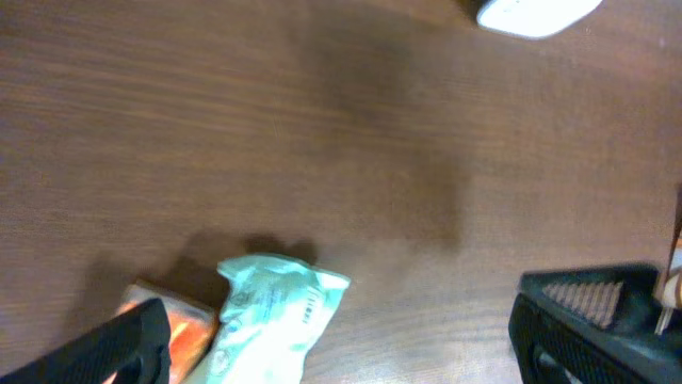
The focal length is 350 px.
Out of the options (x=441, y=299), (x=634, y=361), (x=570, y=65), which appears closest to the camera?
(x=634, y=361)

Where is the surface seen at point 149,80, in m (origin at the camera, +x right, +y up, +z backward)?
(-0.114, 0.066, -0.203)

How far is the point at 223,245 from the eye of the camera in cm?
22.0

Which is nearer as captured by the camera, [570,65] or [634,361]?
[634,361]

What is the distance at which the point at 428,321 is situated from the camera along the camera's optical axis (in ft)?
0.922

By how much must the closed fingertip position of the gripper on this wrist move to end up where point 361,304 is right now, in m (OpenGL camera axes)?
(0.016, -0.050, -0.163)

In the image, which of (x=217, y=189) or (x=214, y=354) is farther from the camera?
(x=217, y=189)

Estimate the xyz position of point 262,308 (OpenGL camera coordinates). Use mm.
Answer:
(-45, -66, -197)

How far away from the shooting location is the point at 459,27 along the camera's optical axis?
28.6 cm

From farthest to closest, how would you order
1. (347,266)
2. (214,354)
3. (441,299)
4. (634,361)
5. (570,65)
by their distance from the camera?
(570,65)
(441,299)
(347,266)
(214,354)
(634,361)

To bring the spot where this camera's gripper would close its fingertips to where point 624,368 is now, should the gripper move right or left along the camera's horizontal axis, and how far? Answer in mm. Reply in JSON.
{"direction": "right", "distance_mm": 50}

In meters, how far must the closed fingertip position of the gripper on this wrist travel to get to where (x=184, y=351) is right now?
0.141

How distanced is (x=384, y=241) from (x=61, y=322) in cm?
20.4

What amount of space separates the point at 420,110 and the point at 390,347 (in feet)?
0.612

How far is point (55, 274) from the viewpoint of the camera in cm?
18.8

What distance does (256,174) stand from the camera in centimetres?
22.7

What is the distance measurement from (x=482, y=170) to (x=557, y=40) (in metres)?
0.158

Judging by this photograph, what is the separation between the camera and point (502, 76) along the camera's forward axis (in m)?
0.305

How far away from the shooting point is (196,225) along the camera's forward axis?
8.44 inches

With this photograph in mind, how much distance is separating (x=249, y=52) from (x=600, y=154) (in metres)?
0.359

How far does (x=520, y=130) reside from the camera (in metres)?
0.314

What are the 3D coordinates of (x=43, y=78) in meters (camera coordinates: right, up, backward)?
(-0.161, 0.061, -0.184)

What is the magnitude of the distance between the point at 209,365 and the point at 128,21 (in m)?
0.200

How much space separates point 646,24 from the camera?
0.383m

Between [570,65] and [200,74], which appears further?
[570,65]

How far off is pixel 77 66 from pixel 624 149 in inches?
19.31

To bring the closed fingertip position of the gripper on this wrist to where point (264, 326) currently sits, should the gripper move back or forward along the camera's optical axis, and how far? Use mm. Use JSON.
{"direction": "forward", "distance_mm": 101}
